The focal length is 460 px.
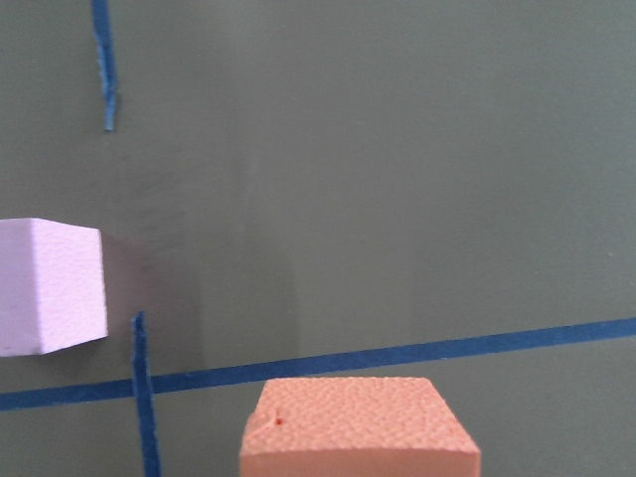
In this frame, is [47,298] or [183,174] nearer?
[47,298]

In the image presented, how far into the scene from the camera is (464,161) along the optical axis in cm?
26.3

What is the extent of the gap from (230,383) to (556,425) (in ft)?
0.591

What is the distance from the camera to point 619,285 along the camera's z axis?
257 mm

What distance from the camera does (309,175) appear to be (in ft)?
0.863

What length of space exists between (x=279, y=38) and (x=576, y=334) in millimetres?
238

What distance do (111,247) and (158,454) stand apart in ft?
0.384

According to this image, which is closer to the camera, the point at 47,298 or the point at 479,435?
the point at 47,298

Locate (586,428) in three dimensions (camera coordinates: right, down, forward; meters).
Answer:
(0.147, 0.103, 0.251)

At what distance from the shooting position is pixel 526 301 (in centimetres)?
25.7

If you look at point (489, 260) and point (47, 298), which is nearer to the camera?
point (47, 298)

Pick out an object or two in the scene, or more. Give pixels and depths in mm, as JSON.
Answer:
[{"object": "pink block", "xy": [50, 287], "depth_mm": 208}, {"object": "orange block", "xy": [357, 426], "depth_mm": 115}]

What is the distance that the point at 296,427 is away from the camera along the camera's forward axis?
0.379ft

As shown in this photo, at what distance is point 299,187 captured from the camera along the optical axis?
262 millimetres

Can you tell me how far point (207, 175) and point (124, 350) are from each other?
0.108m

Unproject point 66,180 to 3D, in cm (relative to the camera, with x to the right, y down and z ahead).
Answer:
(-14.4, -3.4, 26.3)

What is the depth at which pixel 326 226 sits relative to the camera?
261 mm

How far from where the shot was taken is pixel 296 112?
0.870 feet
